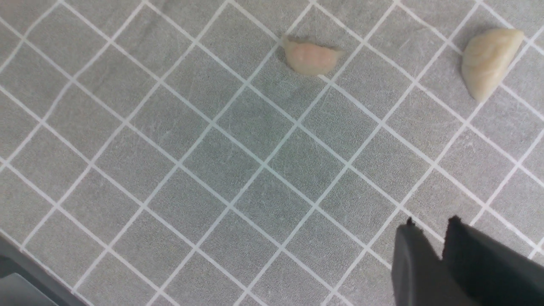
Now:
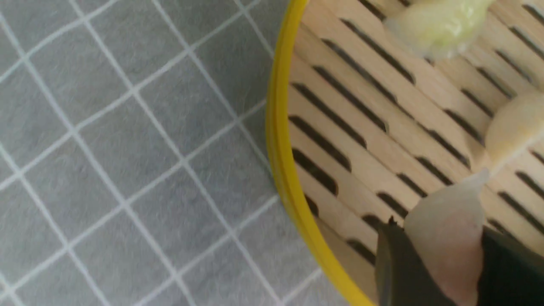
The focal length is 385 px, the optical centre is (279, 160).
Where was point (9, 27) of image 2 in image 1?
out of view
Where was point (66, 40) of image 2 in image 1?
out of view
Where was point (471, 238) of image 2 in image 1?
on the gripper
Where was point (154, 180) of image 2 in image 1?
out of view
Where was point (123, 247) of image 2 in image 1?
out of view
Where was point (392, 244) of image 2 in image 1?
on the gripper
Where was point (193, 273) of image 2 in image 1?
out of view
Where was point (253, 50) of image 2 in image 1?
out of view
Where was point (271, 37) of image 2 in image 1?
out of view
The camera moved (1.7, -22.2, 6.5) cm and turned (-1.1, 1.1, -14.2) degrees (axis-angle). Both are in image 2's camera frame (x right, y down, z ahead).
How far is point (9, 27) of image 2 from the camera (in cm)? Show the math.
Match in image 1: out of view, so can't triangulate
Depth by eye ≈ 24.0 cm
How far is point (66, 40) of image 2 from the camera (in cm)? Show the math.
Match in image 1: out of view, so can't triangulate
Depth by eye ≈ 23.9 cm
